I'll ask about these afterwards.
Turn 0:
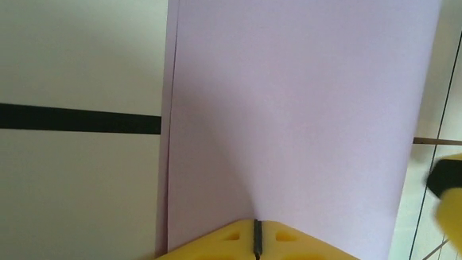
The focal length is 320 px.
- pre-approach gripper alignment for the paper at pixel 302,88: right by 1.4 cm / up by 3.7 cm
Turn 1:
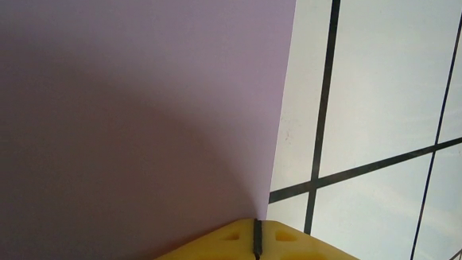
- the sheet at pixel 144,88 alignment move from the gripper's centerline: left by 2.3 cm / up by 5.0 cm
